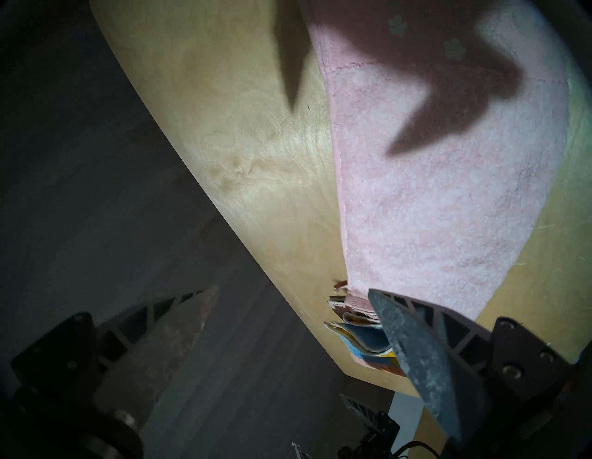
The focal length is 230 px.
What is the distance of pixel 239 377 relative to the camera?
1.078m

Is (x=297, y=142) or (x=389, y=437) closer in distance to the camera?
(x=297, y=142)

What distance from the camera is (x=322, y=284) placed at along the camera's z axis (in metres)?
0.392

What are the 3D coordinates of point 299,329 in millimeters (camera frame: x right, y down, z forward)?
(46, 677, 1464)

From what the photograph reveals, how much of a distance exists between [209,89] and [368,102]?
0.162 m

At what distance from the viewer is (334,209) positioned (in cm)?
25.4

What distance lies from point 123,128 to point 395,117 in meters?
0.833

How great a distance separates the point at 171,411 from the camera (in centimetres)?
79.3

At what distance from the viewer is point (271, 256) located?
0.407 meters

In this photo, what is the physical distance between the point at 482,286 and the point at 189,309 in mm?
283

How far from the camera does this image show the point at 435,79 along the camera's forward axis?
0.407ft

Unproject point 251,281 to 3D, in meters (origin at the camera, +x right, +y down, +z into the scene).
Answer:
(-0.209, 0.273, 1.138)

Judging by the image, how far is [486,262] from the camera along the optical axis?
7.67 inches

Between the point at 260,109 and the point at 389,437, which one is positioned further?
the point at 389,437

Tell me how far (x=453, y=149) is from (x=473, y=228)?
7.9cm

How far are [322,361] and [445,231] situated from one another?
6.073 ft

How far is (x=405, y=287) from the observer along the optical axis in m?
0.280

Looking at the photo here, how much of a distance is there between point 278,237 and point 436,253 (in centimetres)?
21.6

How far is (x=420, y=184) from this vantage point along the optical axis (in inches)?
7.03

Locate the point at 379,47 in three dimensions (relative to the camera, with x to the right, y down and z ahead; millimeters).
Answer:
(55, -116, 126)

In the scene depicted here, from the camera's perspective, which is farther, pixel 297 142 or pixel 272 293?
pixel 272 293

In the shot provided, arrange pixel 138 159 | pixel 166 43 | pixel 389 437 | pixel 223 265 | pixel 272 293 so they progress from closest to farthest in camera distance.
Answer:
pixel 166 43
pixel 389 437
pixel 138 159
pixel 223 265
pixel 272 293

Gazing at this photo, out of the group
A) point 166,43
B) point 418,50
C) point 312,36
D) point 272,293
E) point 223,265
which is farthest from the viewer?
point 272,293
